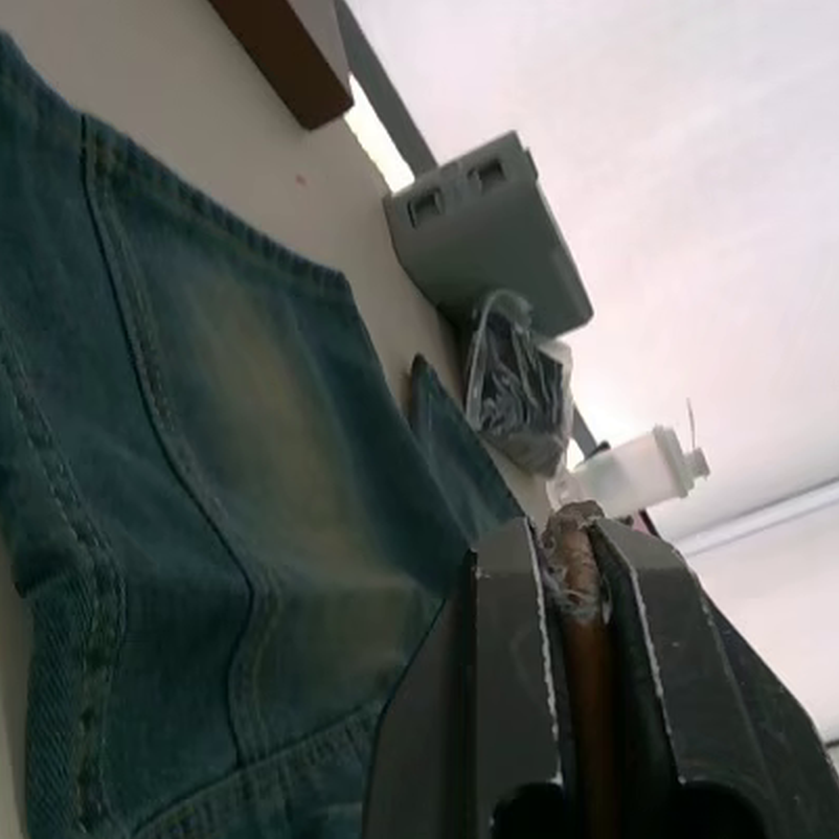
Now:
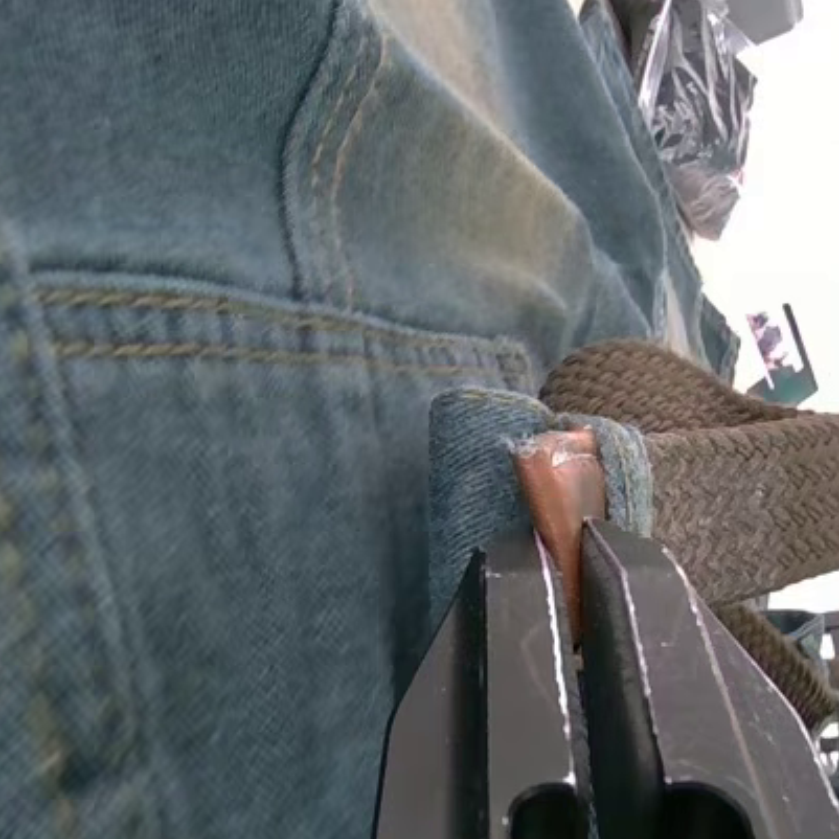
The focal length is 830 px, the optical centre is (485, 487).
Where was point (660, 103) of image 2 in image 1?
[485, 397]
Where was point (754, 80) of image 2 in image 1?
[559, 365]
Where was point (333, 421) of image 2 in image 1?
[265, 838]
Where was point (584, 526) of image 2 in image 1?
on the gripper
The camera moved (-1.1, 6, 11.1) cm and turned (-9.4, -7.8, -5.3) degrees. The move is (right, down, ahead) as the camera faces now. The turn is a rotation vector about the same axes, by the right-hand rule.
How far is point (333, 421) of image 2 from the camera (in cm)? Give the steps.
In image 1: (265, 838)
Lens distortion: small
With the camera's turn undone = (265, 838) rotated by (9.4, 7.8, 5.3) degrees = (368, 665)
Shift in y = 665 − 421 = 244 px
Pixels from centre = 665 − 487 = 178 px
Depth = (focal length × move down − pixels from centre × move ahead) ÷ shift = (830 × 6 − 178 × 11.1) ÷ 244 = (4980 − 1975.8) ÷ 244 = 3004.2 ÷ 244 = 12.3 cm
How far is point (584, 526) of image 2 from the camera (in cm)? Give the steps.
In image 1: it moves with the camera, so can't triangulate
Estimated depth ≈ 9.6 cm
